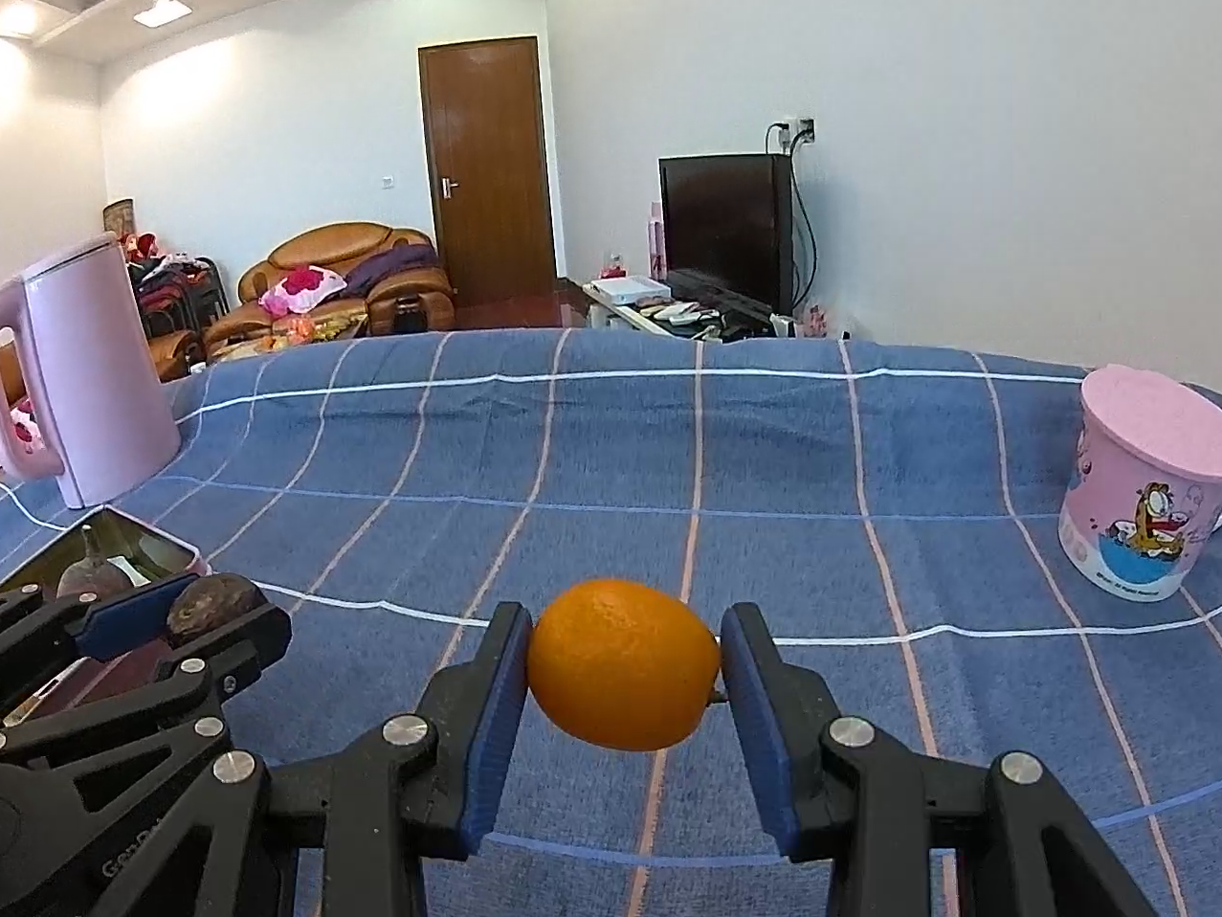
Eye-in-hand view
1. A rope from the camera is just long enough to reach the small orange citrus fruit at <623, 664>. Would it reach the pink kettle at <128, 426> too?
no
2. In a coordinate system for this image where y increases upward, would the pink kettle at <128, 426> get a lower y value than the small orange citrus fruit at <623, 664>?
no
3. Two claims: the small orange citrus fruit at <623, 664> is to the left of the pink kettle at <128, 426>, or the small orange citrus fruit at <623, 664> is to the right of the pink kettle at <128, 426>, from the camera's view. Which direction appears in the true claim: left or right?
right
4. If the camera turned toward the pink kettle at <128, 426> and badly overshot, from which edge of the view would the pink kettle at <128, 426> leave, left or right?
right
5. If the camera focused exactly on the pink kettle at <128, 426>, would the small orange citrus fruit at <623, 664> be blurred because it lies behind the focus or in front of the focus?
in front of the focus
